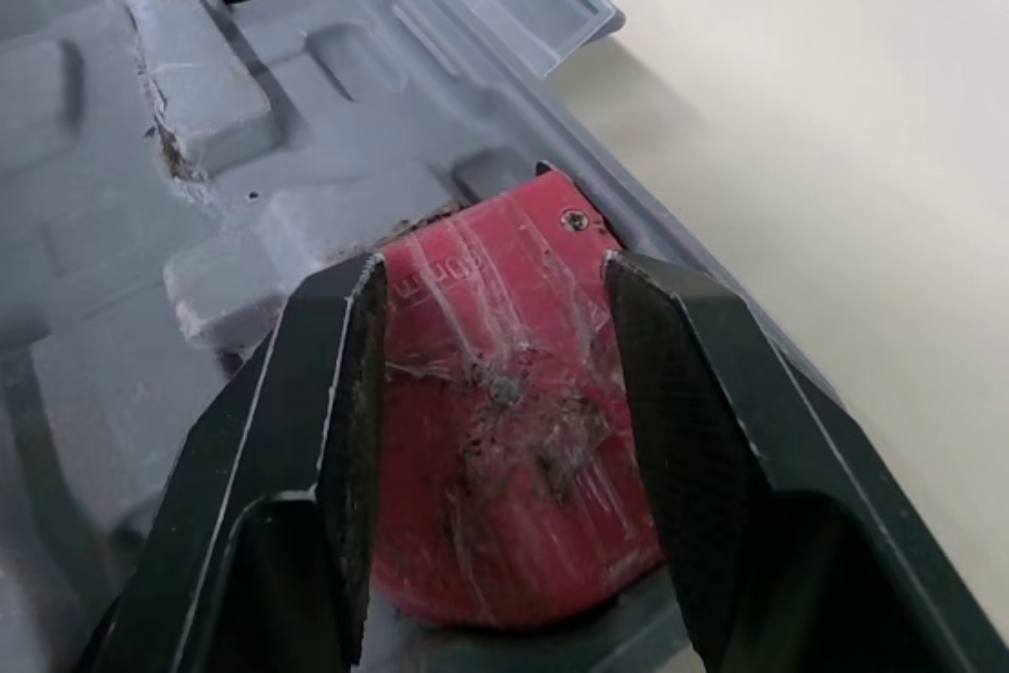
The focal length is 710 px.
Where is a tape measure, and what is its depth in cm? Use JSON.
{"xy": [511, 435], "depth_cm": 9.4}
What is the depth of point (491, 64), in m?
0.14
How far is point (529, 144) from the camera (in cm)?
13.1
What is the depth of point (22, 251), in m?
0.12
